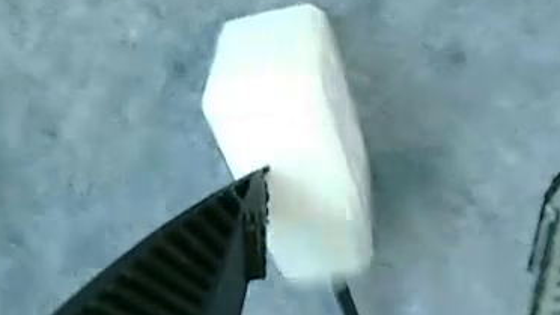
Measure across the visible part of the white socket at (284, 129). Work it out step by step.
Physical size: about 6.3 cm
Edges: (252, 15), (328, 280)
Size in pixels = sqrt((328 - 252)^2 + (280 - 15)^2) = 276 px
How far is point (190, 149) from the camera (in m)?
0.171
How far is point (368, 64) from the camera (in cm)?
15.8
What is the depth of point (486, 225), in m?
0.170
